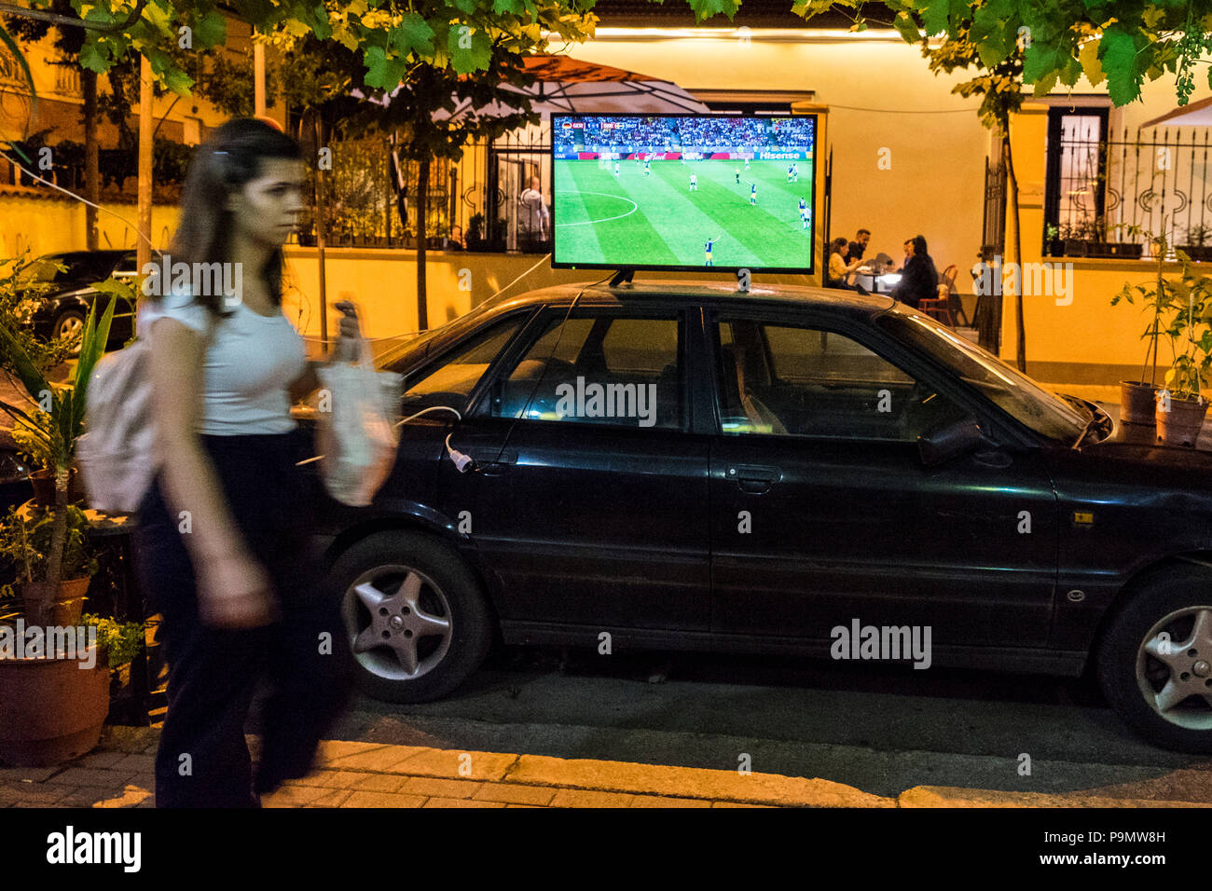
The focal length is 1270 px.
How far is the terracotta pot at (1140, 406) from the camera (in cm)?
695.7
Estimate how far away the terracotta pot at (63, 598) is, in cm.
451.2
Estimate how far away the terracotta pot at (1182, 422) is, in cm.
618.4
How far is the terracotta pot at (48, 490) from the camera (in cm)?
490.2
